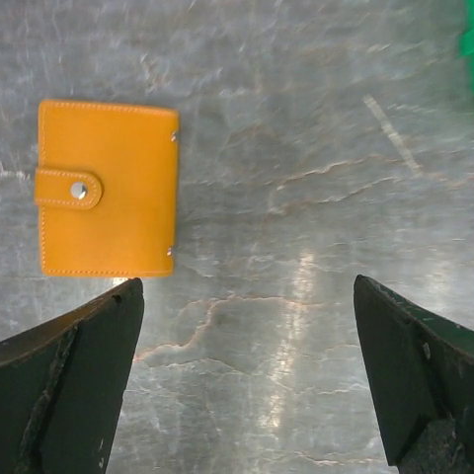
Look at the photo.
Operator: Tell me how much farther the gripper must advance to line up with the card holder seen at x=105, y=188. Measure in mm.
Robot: 91 mm
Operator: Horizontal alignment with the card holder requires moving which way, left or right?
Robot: left
